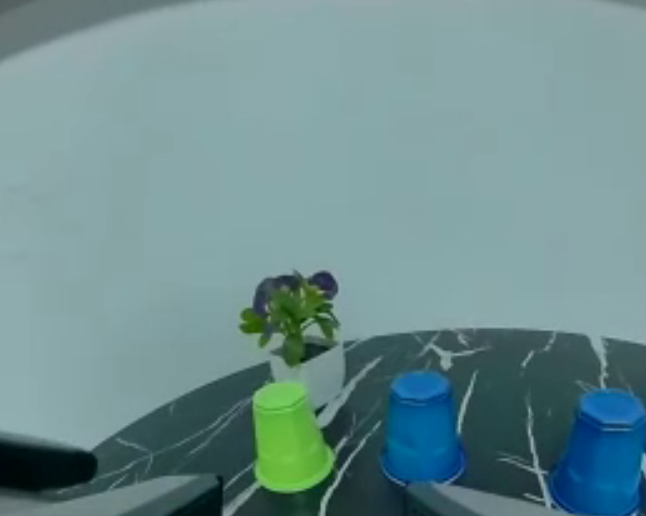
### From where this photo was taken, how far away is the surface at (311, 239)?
24.6 inches

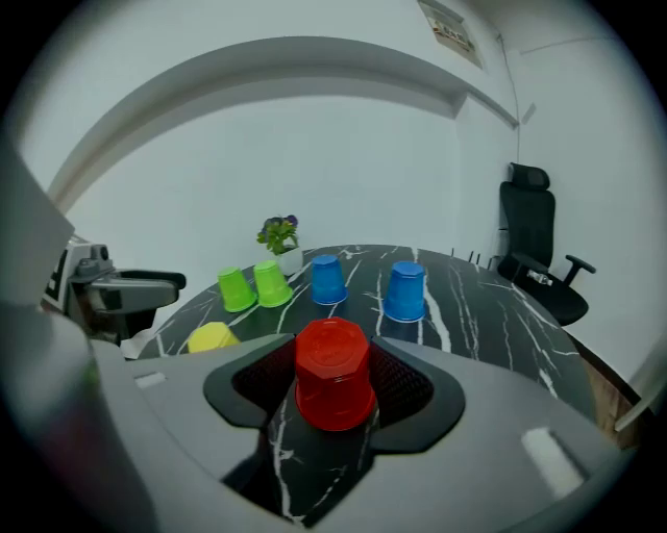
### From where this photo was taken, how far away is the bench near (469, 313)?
8.1 inches

